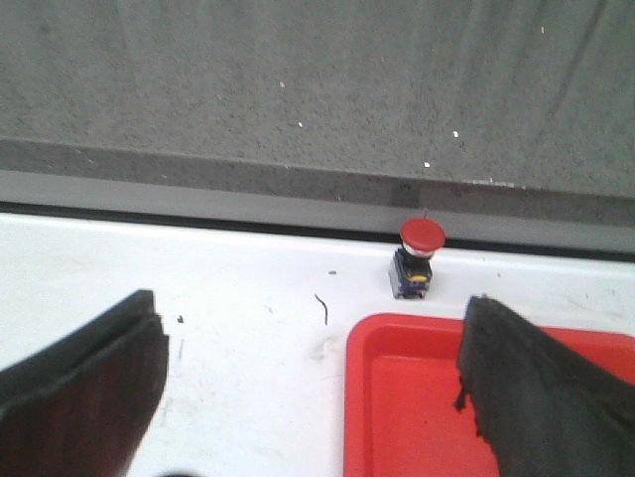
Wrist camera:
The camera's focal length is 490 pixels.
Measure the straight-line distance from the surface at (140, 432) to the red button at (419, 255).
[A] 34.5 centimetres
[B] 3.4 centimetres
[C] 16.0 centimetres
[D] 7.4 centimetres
[A] 34.5 centimetres

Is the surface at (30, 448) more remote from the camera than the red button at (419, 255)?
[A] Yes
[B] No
[B] No

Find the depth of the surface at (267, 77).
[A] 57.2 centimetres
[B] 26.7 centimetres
[A] 57.2 centimetres

